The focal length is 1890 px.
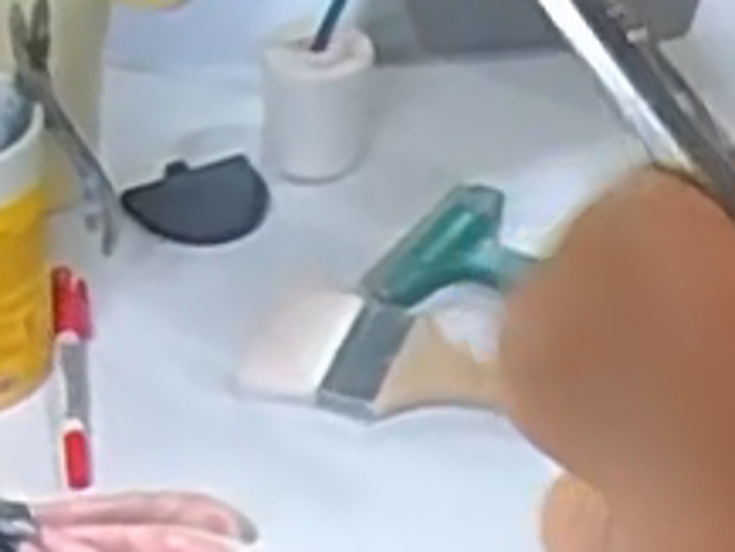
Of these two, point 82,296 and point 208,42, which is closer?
point 82,296

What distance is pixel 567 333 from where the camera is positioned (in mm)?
136

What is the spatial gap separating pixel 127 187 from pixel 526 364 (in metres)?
0.823

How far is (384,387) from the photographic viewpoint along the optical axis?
844 mm

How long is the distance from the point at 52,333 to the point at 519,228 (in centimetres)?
25.2

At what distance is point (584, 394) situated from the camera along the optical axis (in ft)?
0.442

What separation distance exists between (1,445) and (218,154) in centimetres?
22.7

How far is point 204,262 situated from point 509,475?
0.622 feet

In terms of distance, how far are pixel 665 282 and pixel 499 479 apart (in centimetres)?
69.6

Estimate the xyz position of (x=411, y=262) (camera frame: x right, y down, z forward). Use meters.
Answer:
(0.021, -0.007, 0.906)

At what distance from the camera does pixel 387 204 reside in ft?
3.206

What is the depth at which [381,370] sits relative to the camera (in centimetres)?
85.1

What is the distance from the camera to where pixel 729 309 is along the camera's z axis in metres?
0.132

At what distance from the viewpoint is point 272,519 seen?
31.72 inches

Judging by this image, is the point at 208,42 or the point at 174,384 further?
the point at 208,42

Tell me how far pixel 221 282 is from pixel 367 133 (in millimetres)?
126

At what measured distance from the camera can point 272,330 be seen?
34.57 inches

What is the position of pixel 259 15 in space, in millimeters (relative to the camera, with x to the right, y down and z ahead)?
(-64, -154, 1114)

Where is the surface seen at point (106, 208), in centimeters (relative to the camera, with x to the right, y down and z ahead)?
(-11.7, -3.0, 84.2)

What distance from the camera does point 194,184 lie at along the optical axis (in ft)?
3.146
